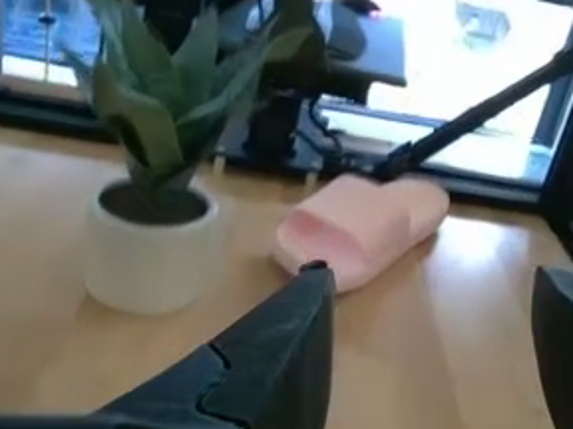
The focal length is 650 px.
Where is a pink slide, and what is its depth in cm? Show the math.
Location: (361, 219)
Edges: (329, 184), (389, 263)
Size in pixels = sqrt((389 - 329)^2 + (263 - 184)^2) = 99 px
Physical size ≈ 9.8 cm
Distance = focal length * physical size / size in pixels = 650 * 9.8 / 99 = 64.3 cm
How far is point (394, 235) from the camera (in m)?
0.61
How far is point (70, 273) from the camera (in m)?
0.51
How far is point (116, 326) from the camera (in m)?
0.46
